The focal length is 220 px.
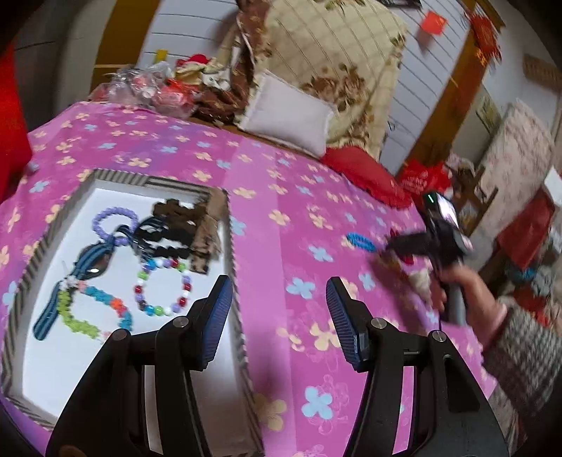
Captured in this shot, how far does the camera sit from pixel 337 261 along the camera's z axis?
359 millimetres

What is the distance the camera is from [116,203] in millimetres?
249

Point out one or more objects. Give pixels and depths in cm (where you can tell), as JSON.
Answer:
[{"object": "lilac bead bracelet", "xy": [114, 220]}, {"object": "blue striped watch strap", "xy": [88, 262]}, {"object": "striped-edged tray", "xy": [225, 211], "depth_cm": 28.3}, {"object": "pink flowered bedspread", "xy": [281, 197], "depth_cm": 45.0}]

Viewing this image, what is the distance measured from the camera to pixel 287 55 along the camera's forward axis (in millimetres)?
791

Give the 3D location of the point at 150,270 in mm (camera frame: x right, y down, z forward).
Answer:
(-140, 44, 206)

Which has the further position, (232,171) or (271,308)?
(232,171)

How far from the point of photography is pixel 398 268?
427 millimetres

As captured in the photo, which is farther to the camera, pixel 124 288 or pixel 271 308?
pixel 271 308

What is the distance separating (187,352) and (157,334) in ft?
0.049

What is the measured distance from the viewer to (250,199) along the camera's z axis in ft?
1.298

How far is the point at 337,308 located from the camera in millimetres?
93

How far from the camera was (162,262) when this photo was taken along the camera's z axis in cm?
21.8

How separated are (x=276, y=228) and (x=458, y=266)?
30.0 centimetres

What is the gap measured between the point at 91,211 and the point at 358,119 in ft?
3.806

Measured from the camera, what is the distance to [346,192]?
645 mm

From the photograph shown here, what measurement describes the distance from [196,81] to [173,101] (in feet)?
0.643

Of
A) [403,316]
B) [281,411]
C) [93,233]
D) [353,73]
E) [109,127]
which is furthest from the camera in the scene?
[353,73]

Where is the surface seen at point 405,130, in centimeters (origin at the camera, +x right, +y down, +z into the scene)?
(84.9, -66.2, 114.8)
